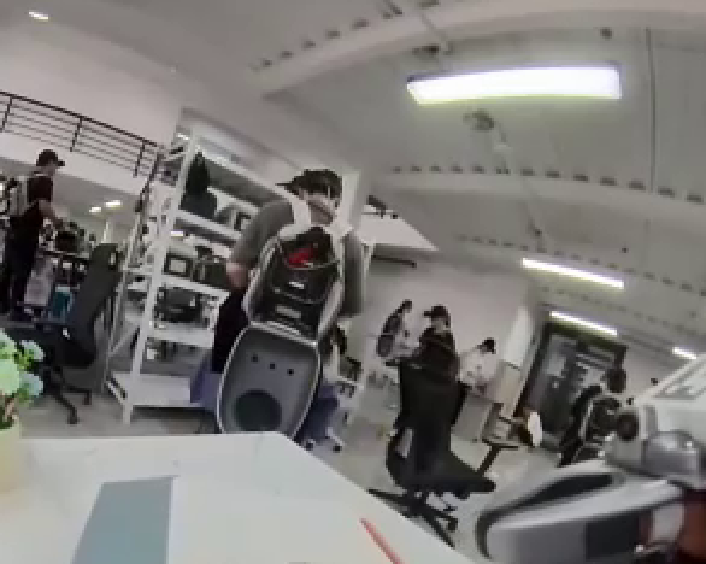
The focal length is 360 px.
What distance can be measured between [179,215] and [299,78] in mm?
1453

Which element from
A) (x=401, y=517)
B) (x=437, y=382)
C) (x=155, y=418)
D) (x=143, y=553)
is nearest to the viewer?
(x=143, y=553)

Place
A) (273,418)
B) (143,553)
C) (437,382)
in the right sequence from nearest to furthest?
1. (143,553)
2. (273,418)
3. (437,382)

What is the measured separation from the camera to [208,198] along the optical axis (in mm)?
2408

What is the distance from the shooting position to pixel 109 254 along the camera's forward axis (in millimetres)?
2052

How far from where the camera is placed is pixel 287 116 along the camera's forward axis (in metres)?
3.36

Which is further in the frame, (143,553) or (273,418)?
(273,418)

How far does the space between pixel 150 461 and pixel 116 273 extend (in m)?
2.01

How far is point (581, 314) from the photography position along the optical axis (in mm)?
5929

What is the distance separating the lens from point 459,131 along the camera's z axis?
326.5 centimetres

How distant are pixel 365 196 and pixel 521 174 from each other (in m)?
1.63

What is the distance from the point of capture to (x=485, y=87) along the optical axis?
208.1 cm

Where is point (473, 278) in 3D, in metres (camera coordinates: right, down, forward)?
(1.882, -0.097, 5.948)

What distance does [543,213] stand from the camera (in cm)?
413.1

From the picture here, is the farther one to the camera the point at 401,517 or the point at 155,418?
the point at 155,418

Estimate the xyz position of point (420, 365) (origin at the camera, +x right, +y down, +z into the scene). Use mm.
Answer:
(356, 414, 1885)

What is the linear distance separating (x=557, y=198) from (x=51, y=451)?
3.95 meters

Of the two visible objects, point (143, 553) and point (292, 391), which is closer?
point (143, 553)

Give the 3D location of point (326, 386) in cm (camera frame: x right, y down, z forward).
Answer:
(-15.5, 66.3, 227.7)

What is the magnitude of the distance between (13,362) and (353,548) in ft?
1.35

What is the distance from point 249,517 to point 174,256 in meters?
2.31

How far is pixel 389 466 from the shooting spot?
1.95 metres

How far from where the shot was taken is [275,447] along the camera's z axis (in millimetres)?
694
